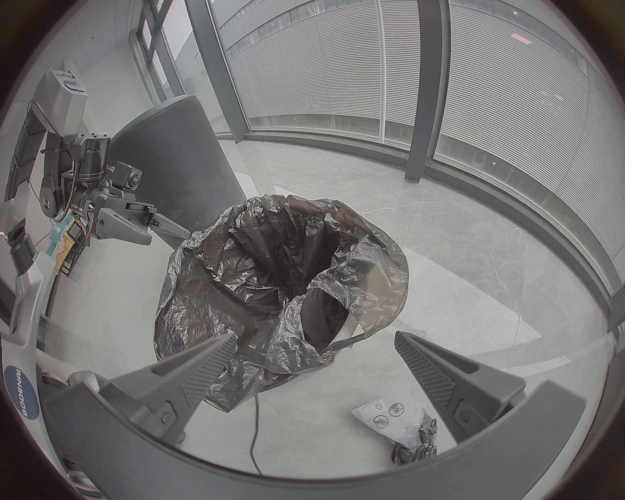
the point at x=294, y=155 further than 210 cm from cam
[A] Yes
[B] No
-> [B] No
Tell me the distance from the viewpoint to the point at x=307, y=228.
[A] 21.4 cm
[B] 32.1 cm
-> [A] 21.4 cm
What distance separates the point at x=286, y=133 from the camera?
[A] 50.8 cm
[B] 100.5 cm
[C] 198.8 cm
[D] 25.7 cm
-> [B] 100.5 cm
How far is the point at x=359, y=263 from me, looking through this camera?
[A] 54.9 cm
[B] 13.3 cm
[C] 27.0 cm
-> [B] 13.3 cm
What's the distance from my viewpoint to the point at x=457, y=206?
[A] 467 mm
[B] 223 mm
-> [A] 467 mm
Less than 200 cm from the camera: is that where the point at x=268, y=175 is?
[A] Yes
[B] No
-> [A] Yes
